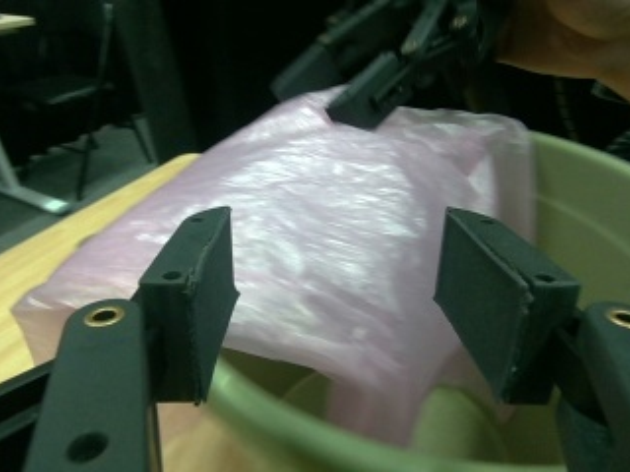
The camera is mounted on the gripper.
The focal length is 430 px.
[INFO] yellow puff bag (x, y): not in the image
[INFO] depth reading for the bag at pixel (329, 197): 17.2 cm
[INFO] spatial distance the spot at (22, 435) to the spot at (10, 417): 0.4 cm
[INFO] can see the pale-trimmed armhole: no
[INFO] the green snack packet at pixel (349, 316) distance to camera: not found
